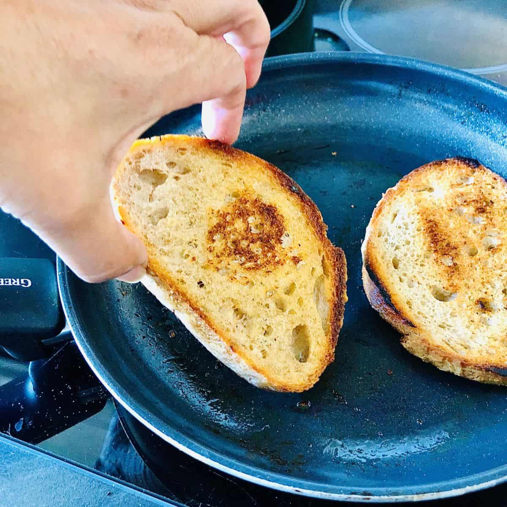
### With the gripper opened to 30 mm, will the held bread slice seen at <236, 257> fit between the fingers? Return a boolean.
False

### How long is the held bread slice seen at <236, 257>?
120 mm.

